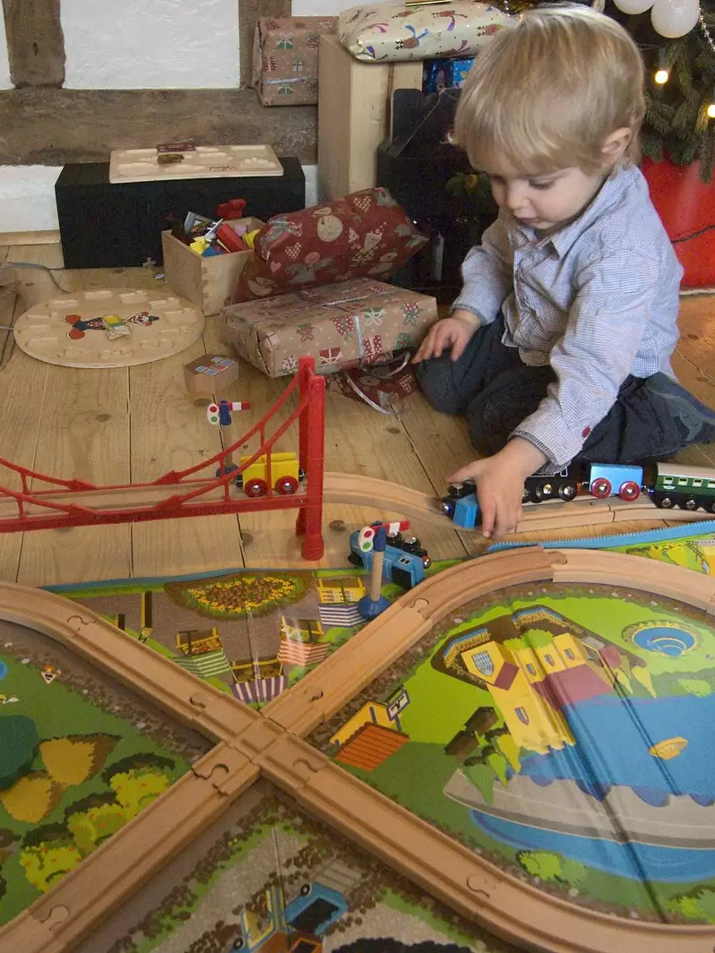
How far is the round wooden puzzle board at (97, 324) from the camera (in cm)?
181.1
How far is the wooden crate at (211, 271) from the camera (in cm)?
186.9
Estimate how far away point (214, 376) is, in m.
1.605
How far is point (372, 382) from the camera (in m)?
1.586
